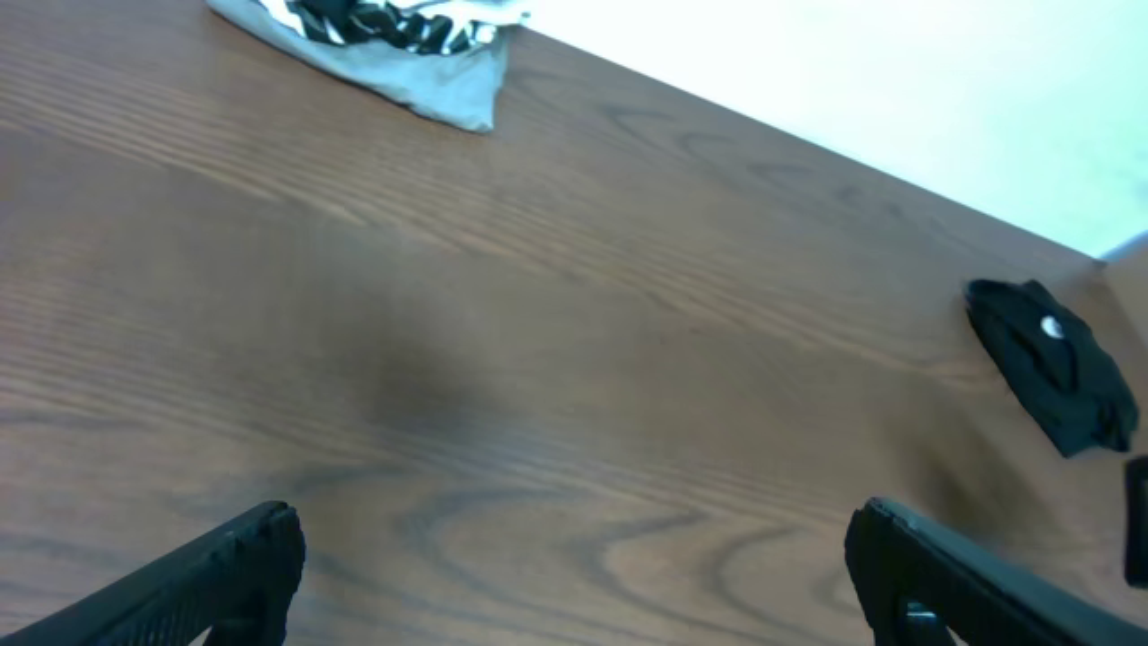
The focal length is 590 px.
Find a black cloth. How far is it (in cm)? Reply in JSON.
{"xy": [1062, 374], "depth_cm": 63.3}
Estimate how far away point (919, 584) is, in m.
0.078
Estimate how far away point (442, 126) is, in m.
0.532
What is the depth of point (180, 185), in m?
0.403
